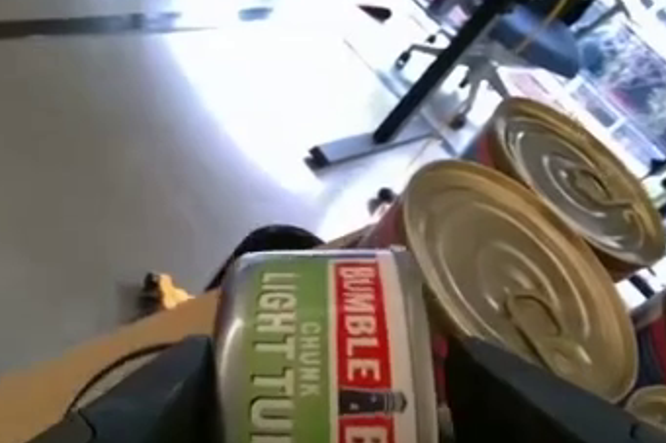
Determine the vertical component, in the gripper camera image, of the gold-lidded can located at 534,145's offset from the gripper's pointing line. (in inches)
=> Up 0.3 inches
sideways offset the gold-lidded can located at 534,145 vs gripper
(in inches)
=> Right 4.0 inches
